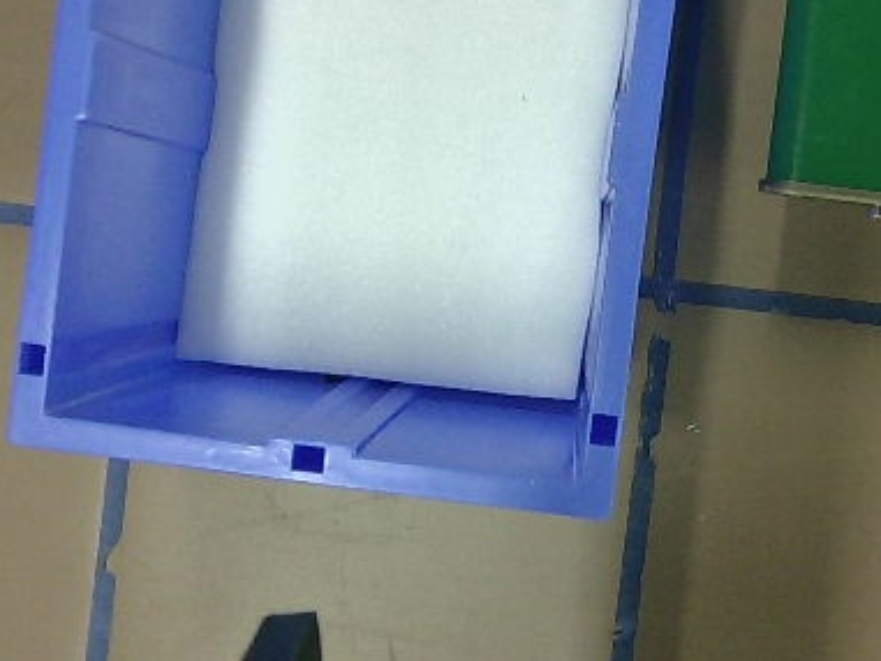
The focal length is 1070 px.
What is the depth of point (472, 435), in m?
0.400
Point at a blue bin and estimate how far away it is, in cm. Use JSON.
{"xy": [102, 387], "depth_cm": 38.9}
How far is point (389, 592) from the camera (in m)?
0.489
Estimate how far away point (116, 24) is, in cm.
37.2
